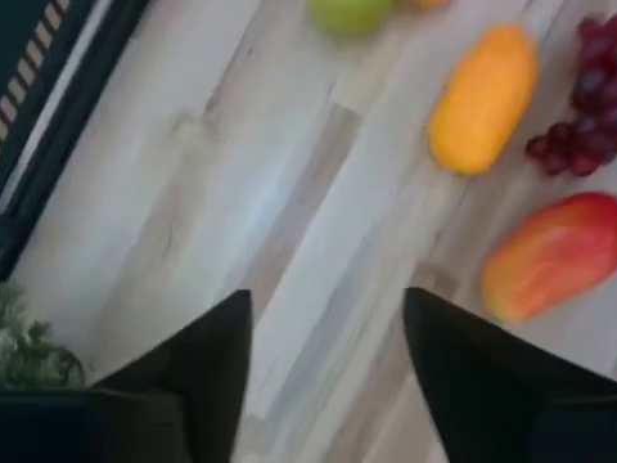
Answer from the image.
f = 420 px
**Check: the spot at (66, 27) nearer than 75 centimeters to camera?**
Yep

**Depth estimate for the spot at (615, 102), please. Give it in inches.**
The z-distance from the camera to the spot at (615, 102) is 11.8 inches.

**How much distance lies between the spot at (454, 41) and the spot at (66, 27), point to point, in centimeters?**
Measured in 3D, the distance from the spot at (454, 41) to the spot at (66, 27) is 34.4 centimeters.

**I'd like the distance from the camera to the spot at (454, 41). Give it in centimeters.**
The depth of the spot at (454, 41) is 35.3 centimeters.

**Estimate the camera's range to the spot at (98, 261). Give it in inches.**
The spot at (98, 261) appears at a camera distance of 14.4 inches.

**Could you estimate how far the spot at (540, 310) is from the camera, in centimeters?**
The depth of the spot at (540, 310) is 29.4 centimeters.

